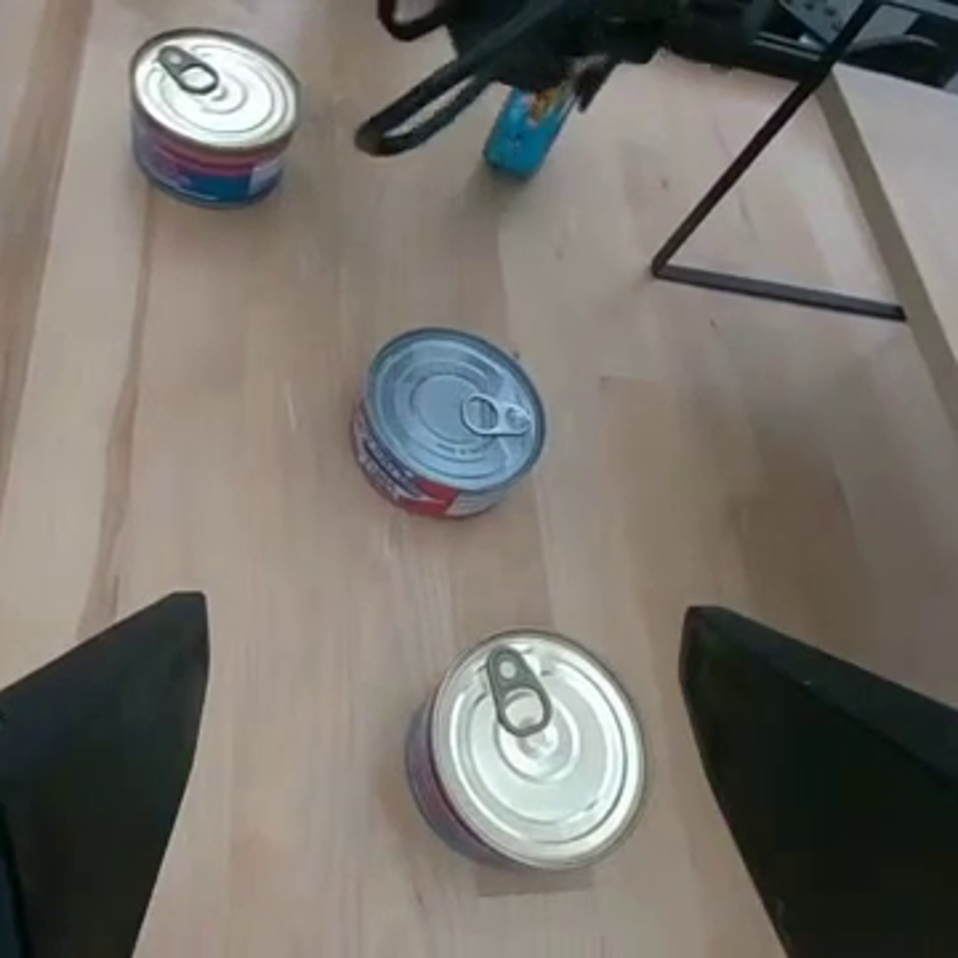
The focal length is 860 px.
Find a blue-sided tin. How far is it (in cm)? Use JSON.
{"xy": [214, 83], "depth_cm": 42.4}
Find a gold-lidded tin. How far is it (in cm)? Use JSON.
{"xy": [525, 759], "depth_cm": 30.8}
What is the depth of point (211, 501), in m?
0.365
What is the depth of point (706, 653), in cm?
10.0
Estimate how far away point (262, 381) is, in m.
0.401
